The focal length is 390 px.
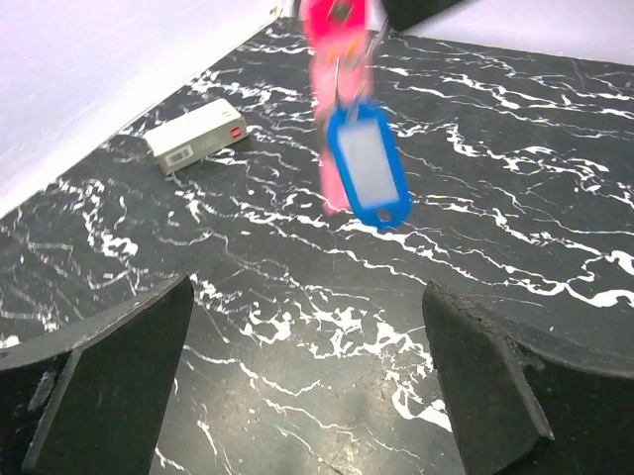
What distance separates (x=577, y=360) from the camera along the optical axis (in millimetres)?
72

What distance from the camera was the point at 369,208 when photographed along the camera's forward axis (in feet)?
0.444

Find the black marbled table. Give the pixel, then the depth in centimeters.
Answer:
(515, 178), 39.3 centimeters

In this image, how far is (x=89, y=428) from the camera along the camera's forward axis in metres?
0.082

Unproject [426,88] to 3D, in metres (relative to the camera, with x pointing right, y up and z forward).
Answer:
(0.157, 0.204, 0.520)

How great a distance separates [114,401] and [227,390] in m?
0.215

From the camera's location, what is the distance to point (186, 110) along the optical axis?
0.563 meters

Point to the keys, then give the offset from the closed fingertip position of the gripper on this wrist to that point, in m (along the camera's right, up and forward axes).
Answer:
[368,163], offset (0.022, 0.045, -0.015)

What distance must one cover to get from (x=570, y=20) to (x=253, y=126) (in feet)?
1.535

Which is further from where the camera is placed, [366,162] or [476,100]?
[476,100]

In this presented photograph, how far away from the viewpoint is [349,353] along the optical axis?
299 mm

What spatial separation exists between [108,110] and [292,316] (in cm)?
43.5

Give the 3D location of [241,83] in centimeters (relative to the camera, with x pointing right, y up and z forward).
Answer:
(-10.5, 24.0, 59.2)

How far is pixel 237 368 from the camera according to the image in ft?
0.993

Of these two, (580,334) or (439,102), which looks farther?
(439,102)

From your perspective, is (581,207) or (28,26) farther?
(28,26)

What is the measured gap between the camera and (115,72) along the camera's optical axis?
547 mm

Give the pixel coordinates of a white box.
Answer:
[196,135]

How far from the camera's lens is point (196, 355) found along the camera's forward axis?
314 mm

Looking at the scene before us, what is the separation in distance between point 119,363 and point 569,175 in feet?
1.428
